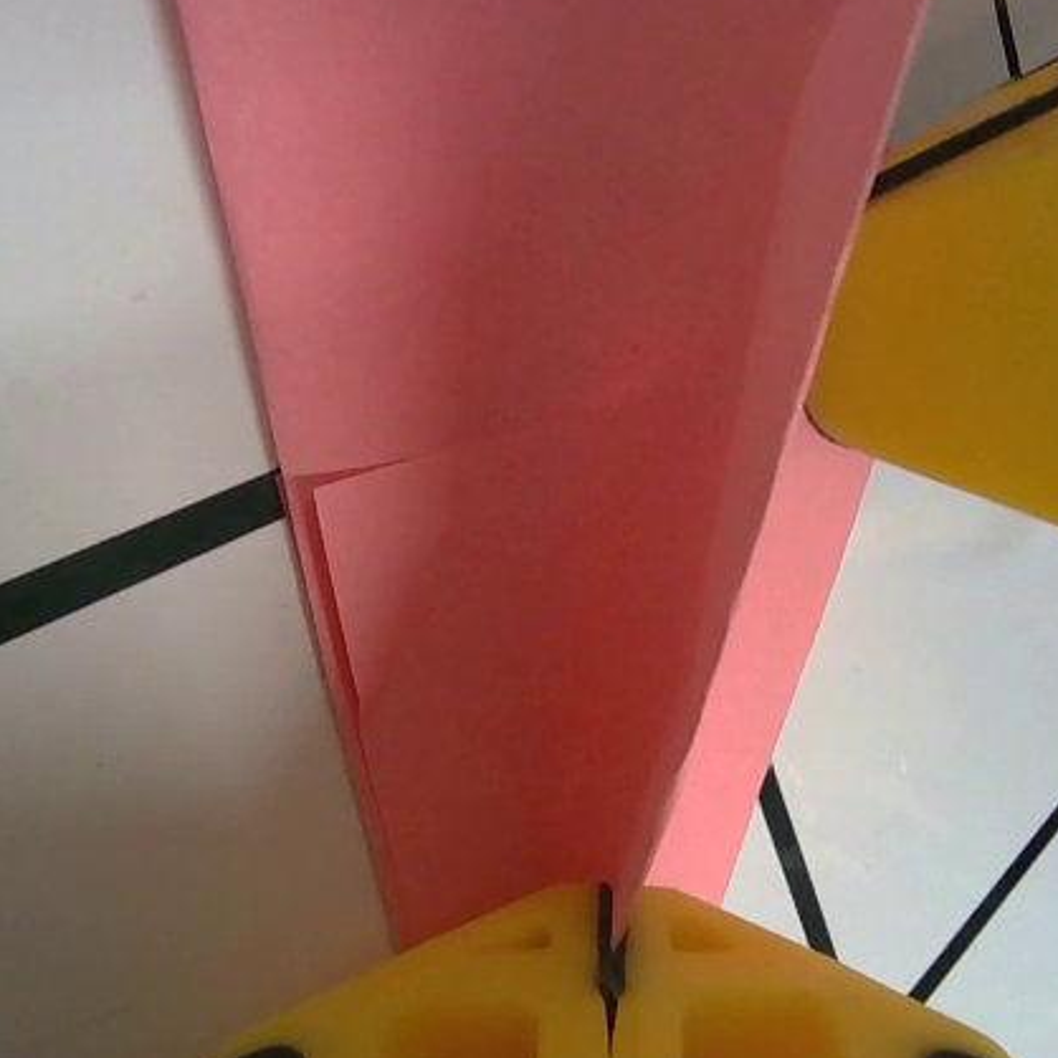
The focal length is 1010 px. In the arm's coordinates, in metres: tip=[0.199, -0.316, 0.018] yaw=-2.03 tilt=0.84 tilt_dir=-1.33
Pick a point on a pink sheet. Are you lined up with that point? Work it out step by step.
Pink sheet: at (542, 201)
Spot straight below the gripper: (546, 912)
Gap right in the picture ≈ -0.008 m
Gap up in the picture ≈ 0.068 m
Picture right, in the arm's axes = (cos(yaw), sin(yaw)) = (cos(-2.03), sin(-2.03)) = (-0.443, -0.896)
Picture up, in the arm's axes = (-sin(yaw), cos(yaw)) = (0.896, -0.443)
Move = gap right × picture right + gap up × picture up = -0.008 × (-0.443, -0.896) + 0.068 × (0.896, -0.443) = (0.064, -0.023) m
Target = tip + move = (0.199, -0.316) + (0.064, -0.023) = (0.263, -0.339) m
Length of the move = √(0.064² + (-0.023)²) = 0.068 m
Lined up (within 0.02 m)? 0.068 ≥ 0.02, so no
